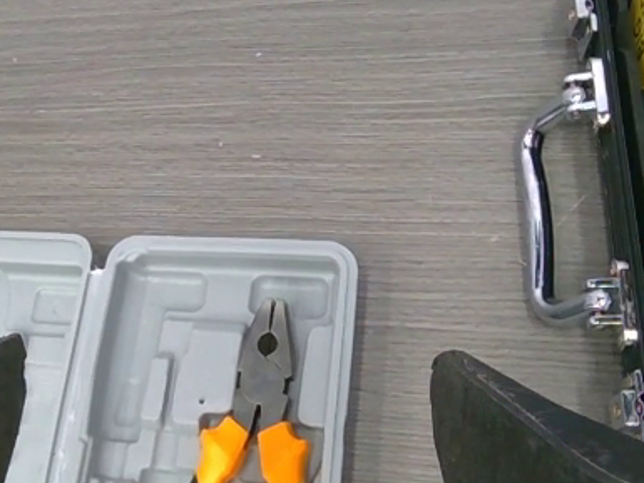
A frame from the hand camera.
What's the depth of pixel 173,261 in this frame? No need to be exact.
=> 347 mm
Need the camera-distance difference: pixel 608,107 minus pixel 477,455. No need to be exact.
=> 199 mm
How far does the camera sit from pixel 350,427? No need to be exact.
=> 318 mm
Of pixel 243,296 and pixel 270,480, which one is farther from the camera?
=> Pixel 243,296
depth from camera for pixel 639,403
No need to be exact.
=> 272 mm
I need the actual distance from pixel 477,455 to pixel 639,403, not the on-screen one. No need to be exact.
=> 175 mm
